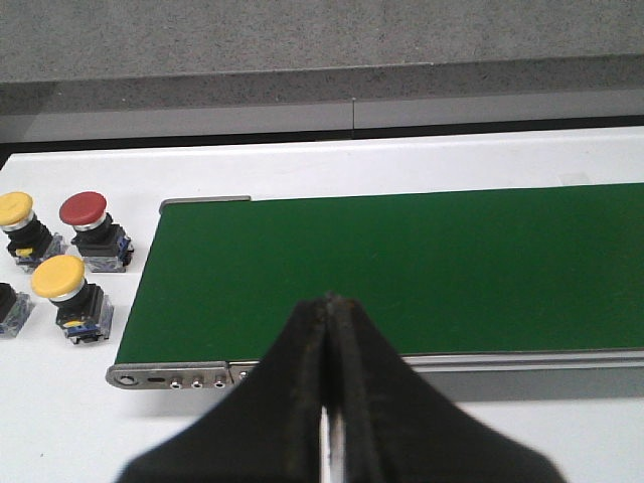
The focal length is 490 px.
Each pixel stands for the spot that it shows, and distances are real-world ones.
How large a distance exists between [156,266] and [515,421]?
0.286 metres

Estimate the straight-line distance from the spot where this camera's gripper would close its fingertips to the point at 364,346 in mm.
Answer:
32

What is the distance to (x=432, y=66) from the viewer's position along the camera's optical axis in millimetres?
512

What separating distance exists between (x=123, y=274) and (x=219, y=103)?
21.1 centimetres

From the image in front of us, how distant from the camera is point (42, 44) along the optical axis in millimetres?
577

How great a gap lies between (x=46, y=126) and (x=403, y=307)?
1.541ft

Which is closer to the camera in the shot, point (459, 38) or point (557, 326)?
point (557, 326)

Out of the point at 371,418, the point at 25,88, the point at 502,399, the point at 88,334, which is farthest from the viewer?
the point at 25,88

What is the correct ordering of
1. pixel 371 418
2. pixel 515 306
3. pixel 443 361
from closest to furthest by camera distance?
1. pixel 371 418
2. pixel 443 361
3. pixel 515 306

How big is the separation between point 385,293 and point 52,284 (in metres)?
0.242

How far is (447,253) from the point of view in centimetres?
37.5

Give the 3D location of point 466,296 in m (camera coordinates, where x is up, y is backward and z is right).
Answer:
(-0.053, -0.348, 0.100)

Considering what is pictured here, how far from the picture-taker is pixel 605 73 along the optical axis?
522 millimetres

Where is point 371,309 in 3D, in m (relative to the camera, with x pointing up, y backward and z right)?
(-0.061, -0.345, 0.034)

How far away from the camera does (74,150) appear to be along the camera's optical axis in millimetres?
600

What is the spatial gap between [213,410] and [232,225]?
34.5cm

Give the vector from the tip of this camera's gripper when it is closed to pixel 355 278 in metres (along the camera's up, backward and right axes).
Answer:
(-0.009, -0.248, 0.024)

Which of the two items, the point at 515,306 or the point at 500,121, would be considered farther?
the point at 500,121

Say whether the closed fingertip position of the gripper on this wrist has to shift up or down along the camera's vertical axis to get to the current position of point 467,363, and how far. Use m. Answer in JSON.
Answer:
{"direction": "down", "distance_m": 0.058}

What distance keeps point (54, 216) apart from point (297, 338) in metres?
0.510

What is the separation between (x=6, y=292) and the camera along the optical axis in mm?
410

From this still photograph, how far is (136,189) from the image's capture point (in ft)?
1.780

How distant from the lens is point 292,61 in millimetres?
526

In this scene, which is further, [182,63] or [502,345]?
[182,63]

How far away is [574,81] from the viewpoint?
0.529 meters

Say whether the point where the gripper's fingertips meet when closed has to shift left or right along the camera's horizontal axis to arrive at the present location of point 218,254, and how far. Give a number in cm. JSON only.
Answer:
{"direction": "left", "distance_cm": 8.1}

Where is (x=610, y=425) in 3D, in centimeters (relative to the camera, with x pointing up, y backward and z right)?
(-14.2, -34.9, 20.0)
